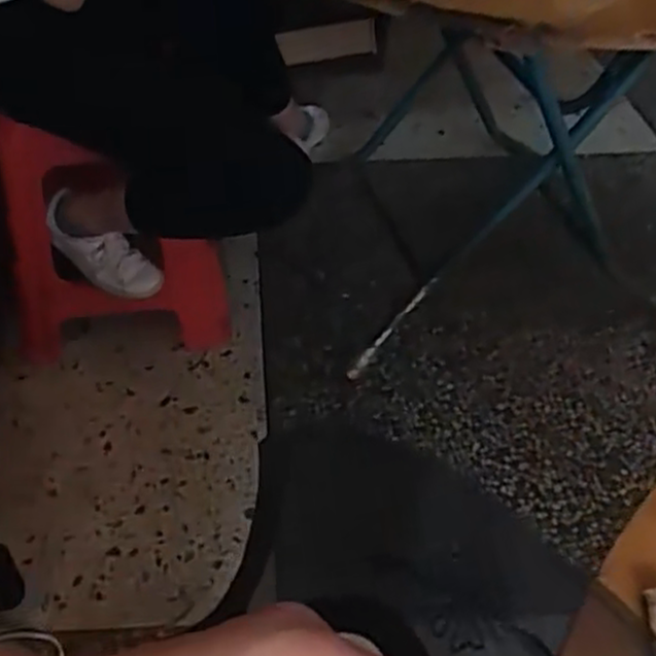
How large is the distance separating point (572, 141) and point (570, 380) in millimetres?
436

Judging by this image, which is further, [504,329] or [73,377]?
[504,329]

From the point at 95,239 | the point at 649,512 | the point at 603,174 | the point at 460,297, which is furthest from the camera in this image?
the point at 603,174

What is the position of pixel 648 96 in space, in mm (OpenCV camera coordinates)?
(795, -584, 1951)

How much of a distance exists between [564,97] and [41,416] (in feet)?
3.37

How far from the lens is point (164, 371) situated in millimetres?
1369

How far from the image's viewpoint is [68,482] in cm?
122.7

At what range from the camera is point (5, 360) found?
1267 millimetres

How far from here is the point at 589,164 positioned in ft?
6.17

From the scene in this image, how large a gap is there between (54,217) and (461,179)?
1033mm

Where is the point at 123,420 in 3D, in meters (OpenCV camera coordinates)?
(-0.360, 0.162, 1.301)

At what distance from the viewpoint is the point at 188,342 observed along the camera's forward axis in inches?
58.01

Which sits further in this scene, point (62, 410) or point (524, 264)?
point (524, 264)

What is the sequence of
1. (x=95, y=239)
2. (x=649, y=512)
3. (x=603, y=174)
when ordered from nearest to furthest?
(x=649, y=512)
(x=95, y=239)
(x=603, y=174)

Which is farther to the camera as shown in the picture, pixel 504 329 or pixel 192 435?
pixel 504 329

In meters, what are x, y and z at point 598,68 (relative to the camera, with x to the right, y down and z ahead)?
(0.425, -0.412, 1.221)

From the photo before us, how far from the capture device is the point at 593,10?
0.82m

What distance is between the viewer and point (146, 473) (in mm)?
1239

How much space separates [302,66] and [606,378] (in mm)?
1089

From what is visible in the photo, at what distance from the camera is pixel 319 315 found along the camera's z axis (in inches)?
61.21

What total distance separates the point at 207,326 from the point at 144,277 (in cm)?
21.7

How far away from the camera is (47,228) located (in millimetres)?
1210

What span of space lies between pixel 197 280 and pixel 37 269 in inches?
11.07
